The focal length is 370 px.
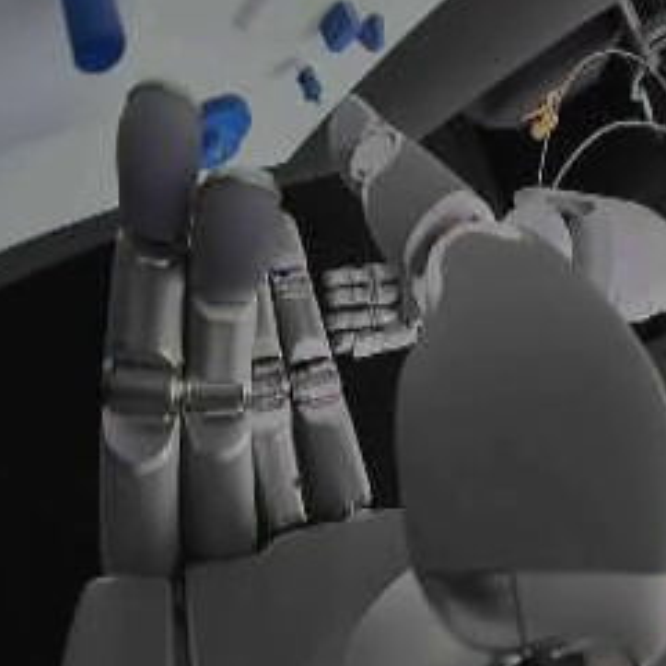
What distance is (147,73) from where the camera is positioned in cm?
16.1

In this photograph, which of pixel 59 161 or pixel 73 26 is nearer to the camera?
pixel 73 26

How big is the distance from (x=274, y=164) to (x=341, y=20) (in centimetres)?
21.7

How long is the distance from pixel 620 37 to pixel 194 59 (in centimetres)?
137.6

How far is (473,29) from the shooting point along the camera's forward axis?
0.321m

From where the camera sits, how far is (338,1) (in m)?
0.184

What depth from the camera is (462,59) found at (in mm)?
390

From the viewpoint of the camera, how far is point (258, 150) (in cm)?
33.6

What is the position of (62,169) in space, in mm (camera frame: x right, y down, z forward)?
(-161, -72, 178)

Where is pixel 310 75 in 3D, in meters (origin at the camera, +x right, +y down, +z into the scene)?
(-0.018, -0.140, 0.229)

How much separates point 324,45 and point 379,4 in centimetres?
4.5

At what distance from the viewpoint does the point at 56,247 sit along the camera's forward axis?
0.837 ft

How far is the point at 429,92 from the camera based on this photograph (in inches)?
18.03

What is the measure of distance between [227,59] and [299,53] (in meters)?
0.057

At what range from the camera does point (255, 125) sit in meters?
0.287

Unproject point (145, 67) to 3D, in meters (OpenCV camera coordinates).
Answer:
(-0.098, -0.104, 0.155)

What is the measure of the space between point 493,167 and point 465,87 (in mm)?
2405

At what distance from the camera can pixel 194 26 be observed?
0.152 m

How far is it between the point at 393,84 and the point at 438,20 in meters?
0.097
